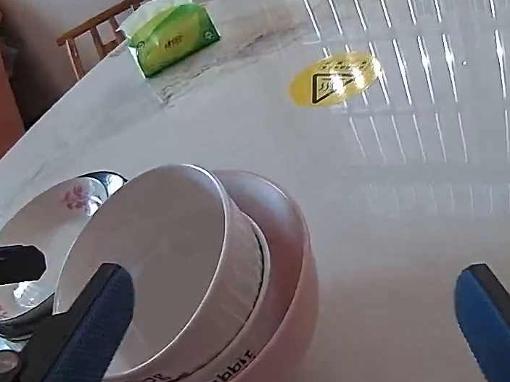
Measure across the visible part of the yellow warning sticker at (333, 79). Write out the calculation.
Real size ≈ 9.6 cm
Edge pixels: (292, 97), (378, 61)
Size in pixels = sqrt((378 - 292)^2 + (97 - 61)^2) = 93 px
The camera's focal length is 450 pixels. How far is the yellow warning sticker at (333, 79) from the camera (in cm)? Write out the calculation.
Depth = focal length * real size / size in pixels = 450 * 9.6 / 93 = 46.5 cm
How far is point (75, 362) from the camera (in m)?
0.078
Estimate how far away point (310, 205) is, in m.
0.321
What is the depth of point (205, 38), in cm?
65.3
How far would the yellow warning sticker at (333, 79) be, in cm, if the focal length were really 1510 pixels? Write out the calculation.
Depth = focal length * real size / size in pixels = 1510 * 9.6 / 93 = 155.9 cm
